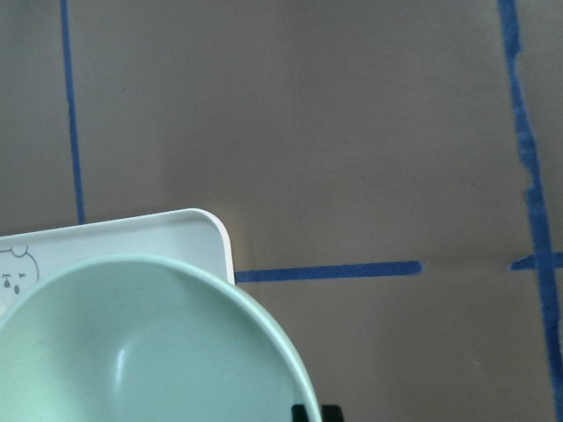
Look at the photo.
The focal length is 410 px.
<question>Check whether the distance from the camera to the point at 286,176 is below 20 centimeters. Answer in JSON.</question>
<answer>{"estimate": false}</answer>
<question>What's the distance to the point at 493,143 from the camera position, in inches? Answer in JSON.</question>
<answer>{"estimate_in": 10.4}</answer>
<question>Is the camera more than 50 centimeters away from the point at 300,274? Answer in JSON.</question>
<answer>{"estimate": false}</answer>
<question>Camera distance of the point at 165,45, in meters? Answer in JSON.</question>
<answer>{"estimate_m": 0.374}</answer>
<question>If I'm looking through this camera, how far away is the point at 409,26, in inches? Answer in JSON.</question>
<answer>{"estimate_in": 11.2}</answer>
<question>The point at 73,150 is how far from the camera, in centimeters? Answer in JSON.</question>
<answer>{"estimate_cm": 42.2}</answer>
